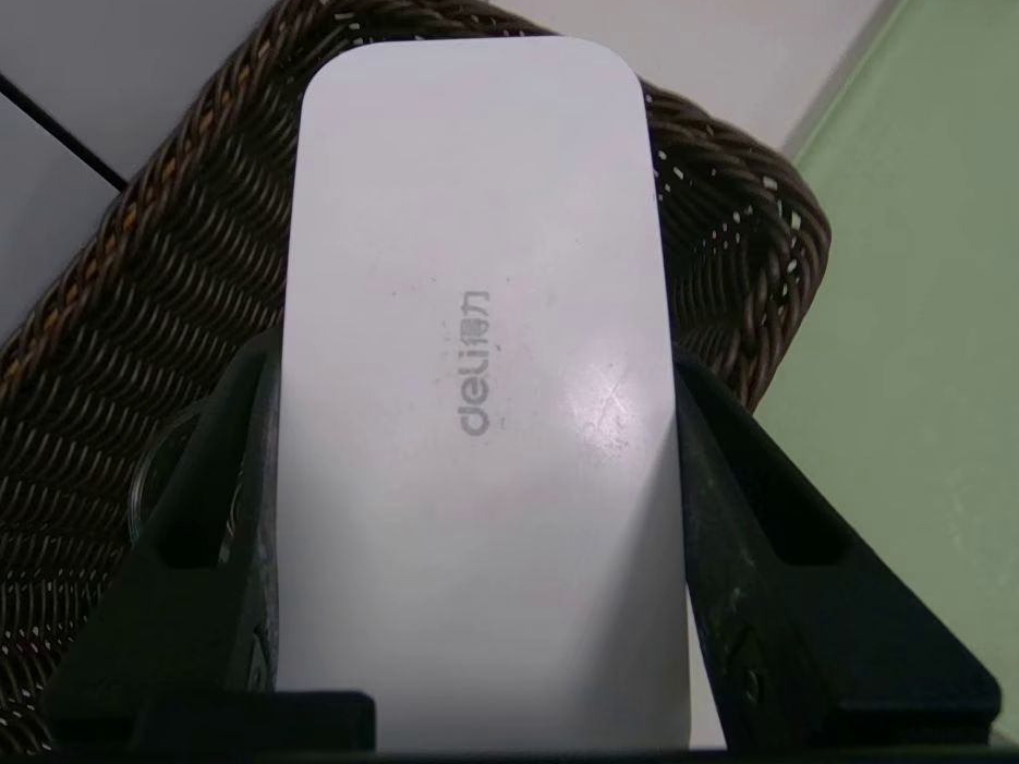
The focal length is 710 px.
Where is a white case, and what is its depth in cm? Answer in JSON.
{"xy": [484, 569], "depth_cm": 10.6}
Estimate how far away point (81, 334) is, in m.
0.233
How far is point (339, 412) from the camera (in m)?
0.113
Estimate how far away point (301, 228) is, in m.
0.120
